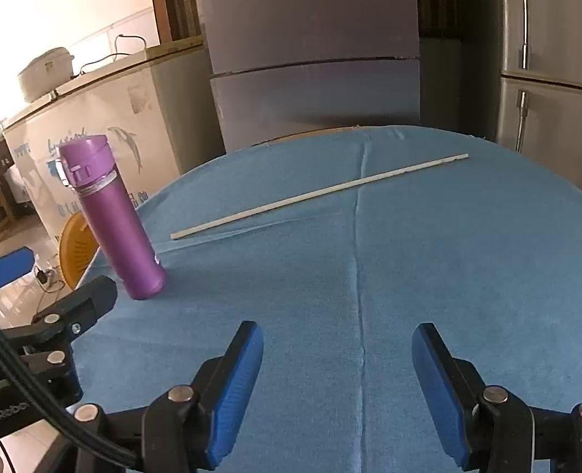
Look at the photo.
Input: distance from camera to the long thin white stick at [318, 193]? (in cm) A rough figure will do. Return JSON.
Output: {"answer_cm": 55}
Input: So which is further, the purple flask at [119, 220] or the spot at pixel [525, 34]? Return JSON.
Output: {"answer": "spot at pixel [525, 34]"}
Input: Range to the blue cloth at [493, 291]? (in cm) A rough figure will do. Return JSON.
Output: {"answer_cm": 33}
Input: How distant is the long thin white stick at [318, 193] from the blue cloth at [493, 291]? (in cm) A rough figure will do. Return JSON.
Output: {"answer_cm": 32}
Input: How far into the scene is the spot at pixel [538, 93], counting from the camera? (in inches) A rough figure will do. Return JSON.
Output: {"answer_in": 26}
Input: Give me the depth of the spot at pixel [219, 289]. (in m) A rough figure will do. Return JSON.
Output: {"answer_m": 0.42}
